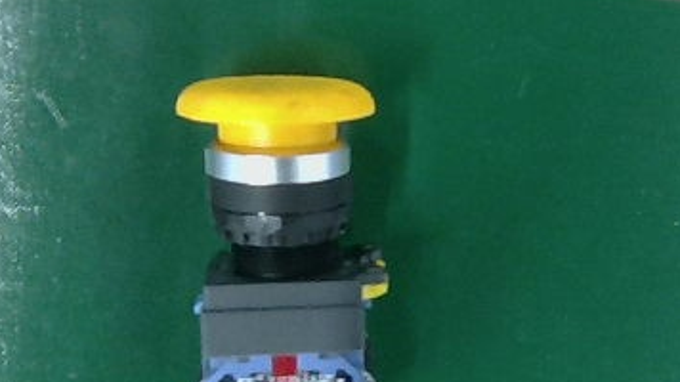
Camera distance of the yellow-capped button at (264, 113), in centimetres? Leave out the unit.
16.9
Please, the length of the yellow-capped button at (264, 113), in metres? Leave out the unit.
0.040
